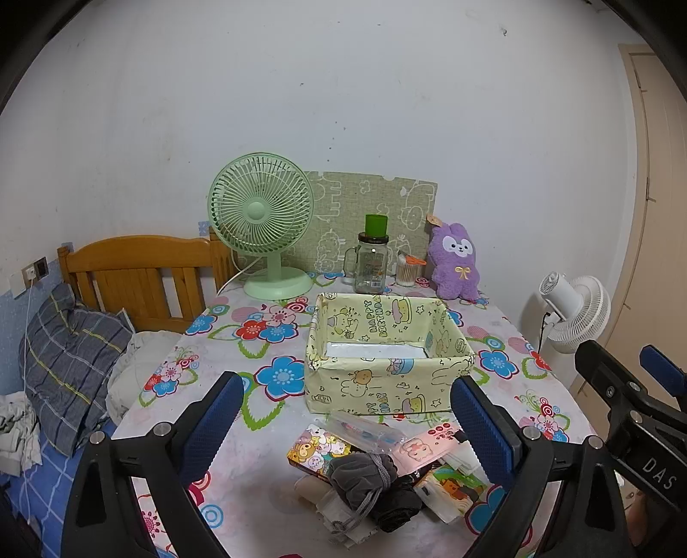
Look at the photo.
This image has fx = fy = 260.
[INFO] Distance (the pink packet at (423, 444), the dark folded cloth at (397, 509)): 8.4 centimeters
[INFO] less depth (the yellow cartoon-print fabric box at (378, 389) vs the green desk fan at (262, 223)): the yellow cartoon-print fabric box
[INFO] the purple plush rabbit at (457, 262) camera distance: 62.4 centimeters
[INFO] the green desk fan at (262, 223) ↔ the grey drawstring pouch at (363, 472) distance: 43.9 centimeters
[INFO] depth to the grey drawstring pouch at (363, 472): 19.4 centimeters
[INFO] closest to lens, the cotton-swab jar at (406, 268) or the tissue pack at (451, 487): the tissue pack
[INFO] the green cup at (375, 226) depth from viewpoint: 57.7 centimeters
